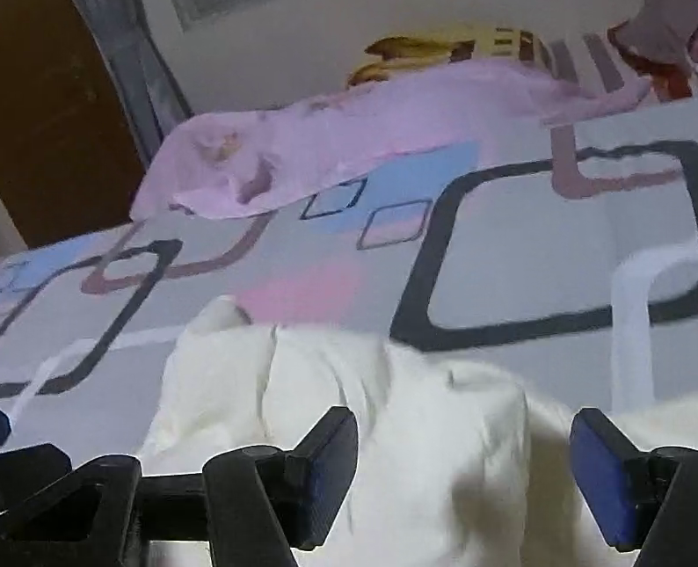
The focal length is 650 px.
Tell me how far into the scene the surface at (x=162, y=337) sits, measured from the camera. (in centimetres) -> 59 centimetres.
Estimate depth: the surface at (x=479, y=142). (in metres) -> 0.70 metres.
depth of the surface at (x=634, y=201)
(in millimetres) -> 498 millimetres.
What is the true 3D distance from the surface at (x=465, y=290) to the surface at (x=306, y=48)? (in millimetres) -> 1762 millimetres.
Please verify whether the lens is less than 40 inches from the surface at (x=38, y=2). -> No.
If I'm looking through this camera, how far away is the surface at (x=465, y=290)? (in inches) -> 19 inches.
